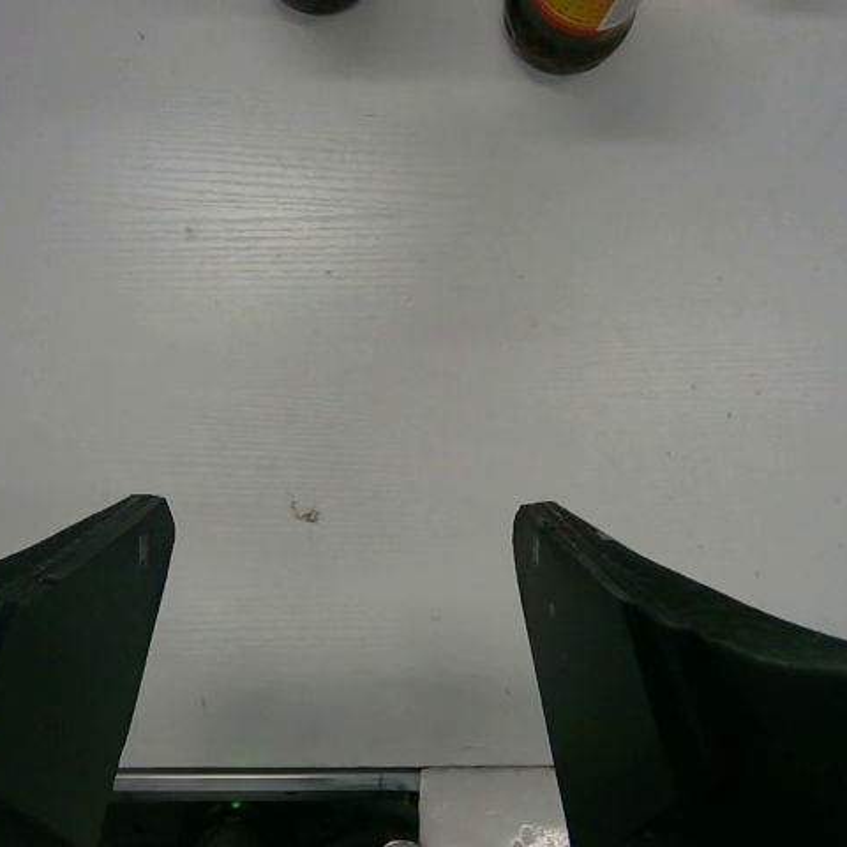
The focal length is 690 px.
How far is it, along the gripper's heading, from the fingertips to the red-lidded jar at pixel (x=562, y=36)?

0.27 meters

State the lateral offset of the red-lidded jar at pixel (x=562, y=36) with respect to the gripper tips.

Right by 0.10 meters

